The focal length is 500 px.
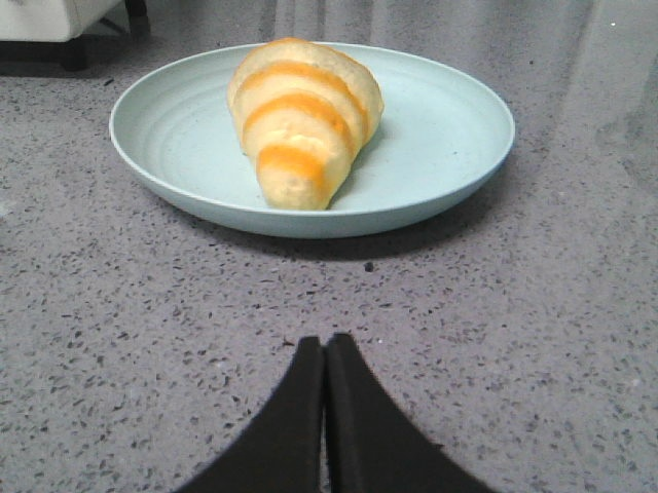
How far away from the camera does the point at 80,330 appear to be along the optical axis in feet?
0.569

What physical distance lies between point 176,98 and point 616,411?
26.5cm

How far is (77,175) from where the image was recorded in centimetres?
25.3

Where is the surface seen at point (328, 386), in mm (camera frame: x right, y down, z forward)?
(-1, 27, 90)

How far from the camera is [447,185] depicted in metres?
0.248

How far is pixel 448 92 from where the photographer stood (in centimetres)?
30.6

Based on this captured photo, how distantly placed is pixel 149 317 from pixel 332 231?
73 mm

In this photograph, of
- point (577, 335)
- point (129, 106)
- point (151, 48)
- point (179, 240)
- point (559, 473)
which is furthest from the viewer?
point (151, 48)

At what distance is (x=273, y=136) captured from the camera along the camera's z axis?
22.9cm

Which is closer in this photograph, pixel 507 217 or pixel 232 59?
pixel 507 217

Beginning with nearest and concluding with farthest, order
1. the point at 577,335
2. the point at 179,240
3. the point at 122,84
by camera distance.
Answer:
1. the point at 577,335
2. the point at 179,240
3. the point at 122,84

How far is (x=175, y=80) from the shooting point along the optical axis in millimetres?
300

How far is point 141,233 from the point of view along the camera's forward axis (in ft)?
0.711

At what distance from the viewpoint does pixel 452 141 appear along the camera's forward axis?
284 mm

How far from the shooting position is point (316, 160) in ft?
0.722

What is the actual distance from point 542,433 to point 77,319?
0.511ft

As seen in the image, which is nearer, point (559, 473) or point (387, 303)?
point (559, 473)

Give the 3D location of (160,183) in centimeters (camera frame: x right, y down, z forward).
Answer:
(-6.8, -2.1, 19.9)

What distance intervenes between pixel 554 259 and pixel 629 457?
87mm

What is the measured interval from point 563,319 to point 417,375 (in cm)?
6.2

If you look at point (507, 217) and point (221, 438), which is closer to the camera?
point (221, 438)

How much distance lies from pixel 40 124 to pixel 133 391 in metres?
0.209

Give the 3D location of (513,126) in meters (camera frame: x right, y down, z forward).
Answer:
(0.087, -0.053, 0.244)
